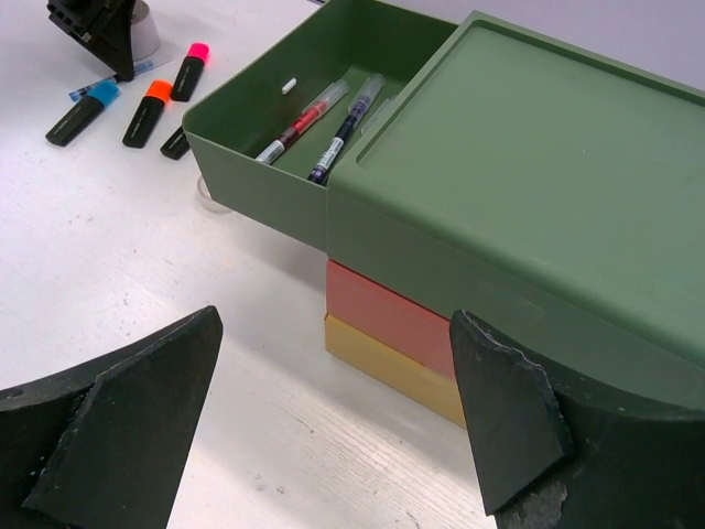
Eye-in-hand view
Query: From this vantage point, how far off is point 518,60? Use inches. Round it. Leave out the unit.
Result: 10
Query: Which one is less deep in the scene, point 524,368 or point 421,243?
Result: point 524,368
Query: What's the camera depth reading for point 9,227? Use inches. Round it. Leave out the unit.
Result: 17
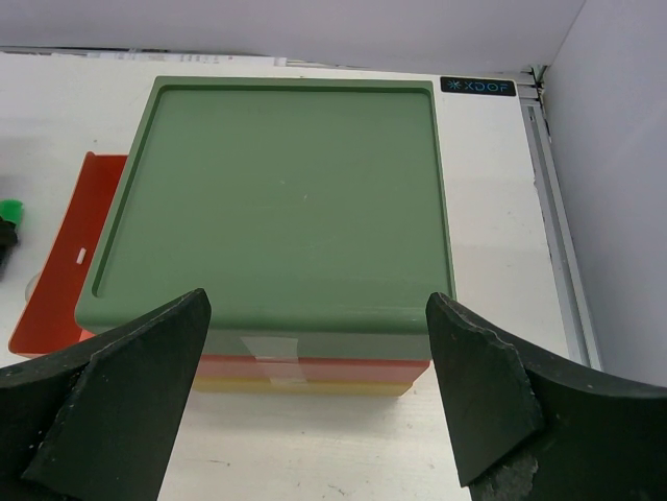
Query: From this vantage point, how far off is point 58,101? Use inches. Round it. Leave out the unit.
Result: 23
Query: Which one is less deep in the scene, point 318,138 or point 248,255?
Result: point 248,255
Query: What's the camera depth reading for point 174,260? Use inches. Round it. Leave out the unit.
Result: 9
